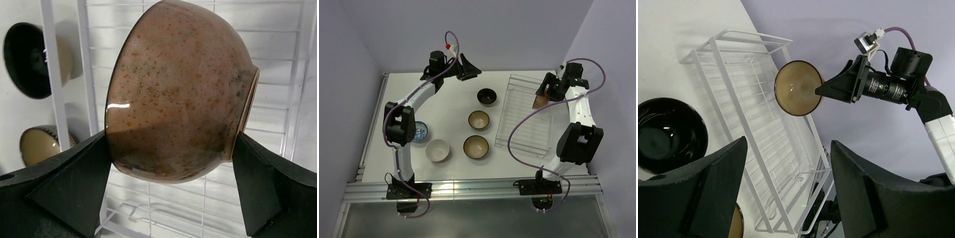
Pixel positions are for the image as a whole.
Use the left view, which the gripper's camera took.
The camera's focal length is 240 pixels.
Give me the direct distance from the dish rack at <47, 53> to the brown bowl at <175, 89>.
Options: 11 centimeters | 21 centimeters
21 centimeters
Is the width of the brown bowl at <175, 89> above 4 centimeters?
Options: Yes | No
Yes
